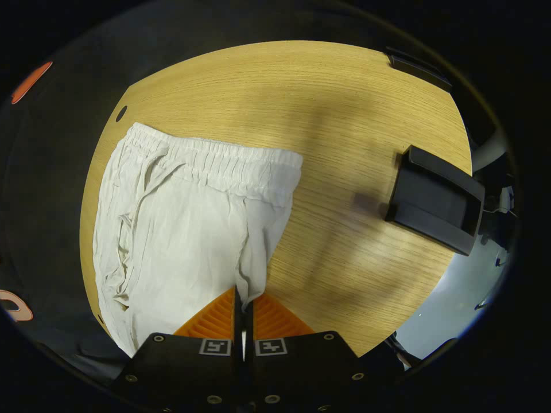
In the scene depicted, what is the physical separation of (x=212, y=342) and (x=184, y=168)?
0.569 ft

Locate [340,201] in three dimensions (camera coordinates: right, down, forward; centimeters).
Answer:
(4.7, -0.5, 12.9)

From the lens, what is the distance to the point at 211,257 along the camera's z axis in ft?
0.481

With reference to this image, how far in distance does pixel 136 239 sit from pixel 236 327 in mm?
188

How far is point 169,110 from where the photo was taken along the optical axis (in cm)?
21.0

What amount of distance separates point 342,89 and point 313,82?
0.030 m

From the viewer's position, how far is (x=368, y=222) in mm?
120

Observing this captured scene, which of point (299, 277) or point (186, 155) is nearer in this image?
point (299, 277)

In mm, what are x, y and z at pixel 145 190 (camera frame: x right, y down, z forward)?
(-154, -24, 181)

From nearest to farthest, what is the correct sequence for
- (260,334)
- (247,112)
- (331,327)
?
(260,334)
(331,327)
(247,112)

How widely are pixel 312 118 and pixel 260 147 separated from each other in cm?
5.5

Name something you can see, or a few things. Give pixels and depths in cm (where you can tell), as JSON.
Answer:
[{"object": "tabletop", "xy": [342, 115], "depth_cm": 13.3}, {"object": "trousers", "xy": [193, 223], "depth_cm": 15.8}, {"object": "black box-like holder", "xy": [437, 200]}]

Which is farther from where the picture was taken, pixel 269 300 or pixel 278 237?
pixel 278 237

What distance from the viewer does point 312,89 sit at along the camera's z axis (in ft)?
0.471

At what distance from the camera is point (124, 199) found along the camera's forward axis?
0.206 metres

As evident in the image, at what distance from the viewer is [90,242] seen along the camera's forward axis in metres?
0.288

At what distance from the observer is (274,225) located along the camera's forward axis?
13.8 centimetres

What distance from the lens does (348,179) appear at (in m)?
0.128
